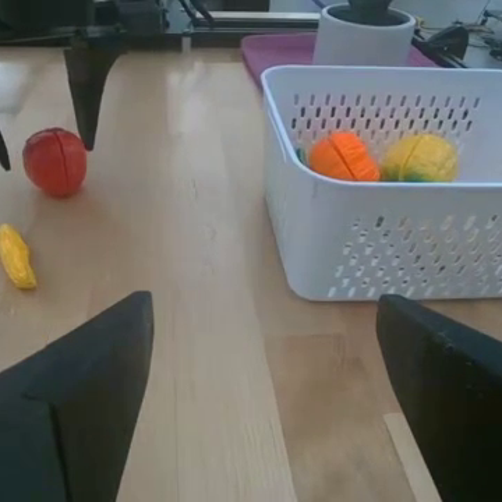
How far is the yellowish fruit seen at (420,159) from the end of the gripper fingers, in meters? 0.245 meters.
